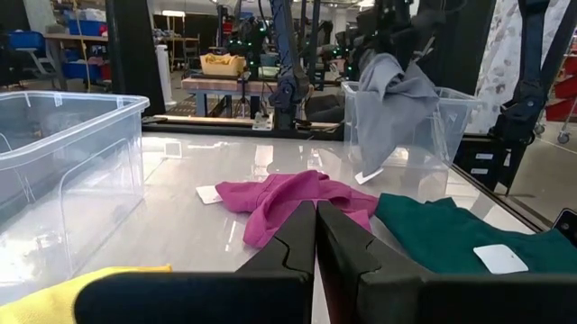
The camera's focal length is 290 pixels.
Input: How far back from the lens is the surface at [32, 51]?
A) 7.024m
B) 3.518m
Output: B)
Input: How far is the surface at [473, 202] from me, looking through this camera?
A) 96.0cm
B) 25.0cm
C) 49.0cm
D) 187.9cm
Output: C)
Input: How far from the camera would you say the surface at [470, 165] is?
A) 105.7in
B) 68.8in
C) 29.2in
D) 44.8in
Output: C)
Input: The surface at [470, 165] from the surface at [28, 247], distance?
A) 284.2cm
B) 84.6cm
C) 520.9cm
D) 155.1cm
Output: B)
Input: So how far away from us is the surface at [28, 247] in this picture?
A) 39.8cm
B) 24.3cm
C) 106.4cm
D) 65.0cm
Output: B)
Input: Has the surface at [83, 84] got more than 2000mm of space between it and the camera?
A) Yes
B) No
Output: A)
